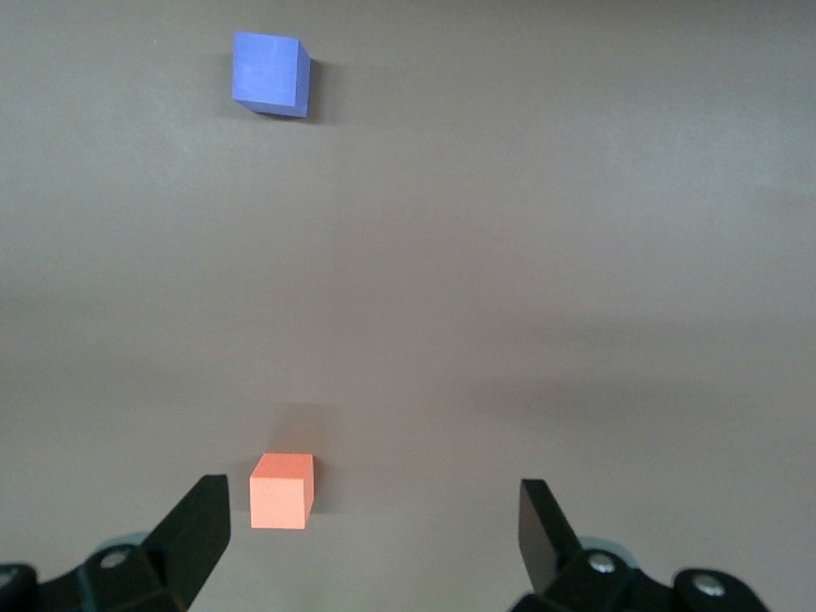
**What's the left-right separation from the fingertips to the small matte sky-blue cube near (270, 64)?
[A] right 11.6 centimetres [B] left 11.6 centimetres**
[B] left 11.6 centimetres

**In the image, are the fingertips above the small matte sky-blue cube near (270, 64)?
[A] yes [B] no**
[B] no

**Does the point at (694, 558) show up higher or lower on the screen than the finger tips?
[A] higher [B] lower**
[B] lower

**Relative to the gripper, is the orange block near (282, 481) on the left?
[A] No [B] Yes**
[B] Yes

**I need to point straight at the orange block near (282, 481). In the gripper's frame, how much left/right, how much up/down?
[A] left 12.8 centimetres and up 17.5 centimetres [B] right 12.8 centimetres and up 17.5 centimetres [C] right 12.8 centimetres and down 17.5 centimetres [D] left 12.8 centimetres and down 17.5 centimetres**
[D] left 12.8 centimetres and down 17.5 centimetres

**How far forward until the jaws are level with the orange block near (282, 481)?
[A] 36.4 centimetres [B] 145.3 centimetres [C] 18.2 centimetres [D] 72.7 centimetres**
[A] 36.4 centimetres

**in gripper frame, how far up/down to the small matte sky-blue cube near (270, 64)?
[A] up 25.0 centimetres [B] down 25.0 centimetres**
[A] up 25.0 centimetres

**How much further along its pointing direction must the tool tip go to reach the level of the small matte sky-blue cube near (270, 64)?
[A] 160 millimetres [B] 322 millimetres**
[B] 322 millimetres

